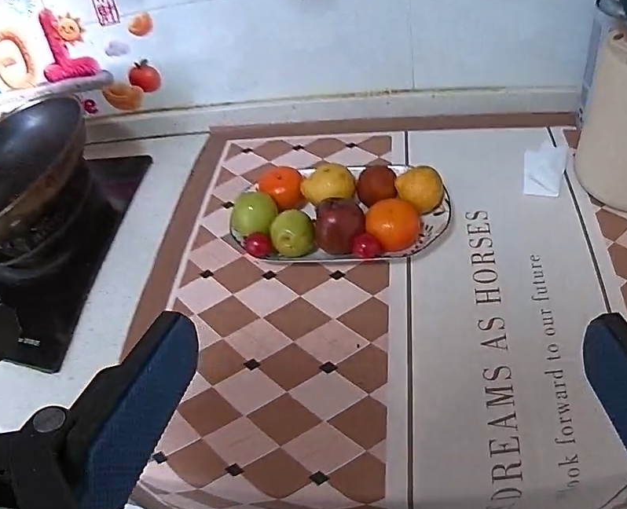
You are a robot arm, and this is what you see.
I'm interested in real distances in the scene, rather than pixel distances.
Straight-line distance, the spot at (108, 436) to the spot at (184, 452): 43.8 cm.
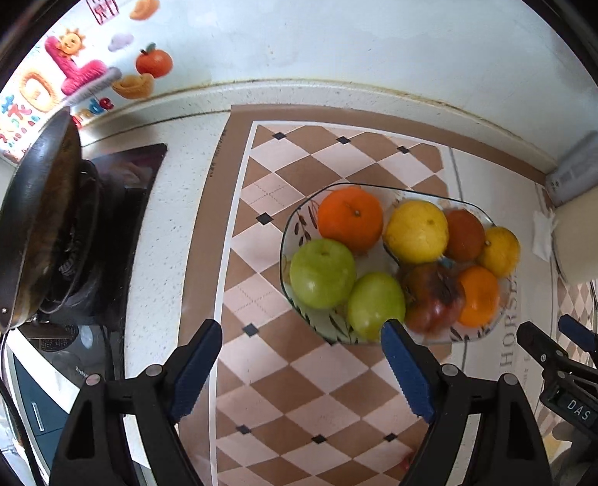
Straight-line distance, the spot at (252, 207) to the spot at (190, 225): 8.0 cm.
